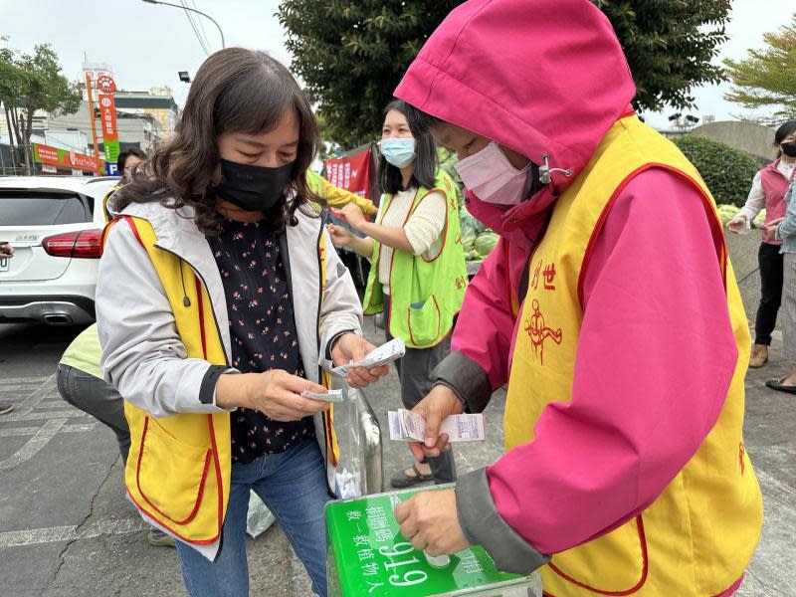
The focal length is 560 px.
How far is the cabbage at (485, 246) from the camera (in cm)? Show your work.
Edge pixels: (496, 234), (477, 253)
Physical size: about 24.8 cm
Size in the image = sqrt((496 - 477)^2 + (253 - 234)^2) = 27 px
Depth = focal length * physical size / size in the image = 560 * 24.8 / 27 = 514.4 cm
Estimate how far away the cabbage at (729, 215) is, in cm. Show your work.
Edge pixels: (725, 204), (725, 226)
Physical size: about 24.4 cm
Size in the image = 226 - 204 = 22 px
Depth = focal length * physical size / size in the image = 560 * 24.4 / 22 = 621.1 cm
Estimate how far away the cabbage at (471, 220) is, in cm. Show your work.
Edge pixels: (461, 207), (485, 231)
Physical size: about 33.1 cm
Size in the image = sqrt((485 - 461)^2 + (231 - 207)^2) = 34 px
Depth = focal length * physical size / size in the image = 560 * 33.1 / 34 = 545.2 cm
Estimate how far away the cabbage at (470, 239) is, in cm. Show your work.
Edge pixels: (469, 229), (469, 253)
Physical size: about 22.1 cm
Size in the image = 253 - 229 = 24 px
Depth = focal length * physical size / size in the image = 560 * 22.1 / 24 = 515.7 cm
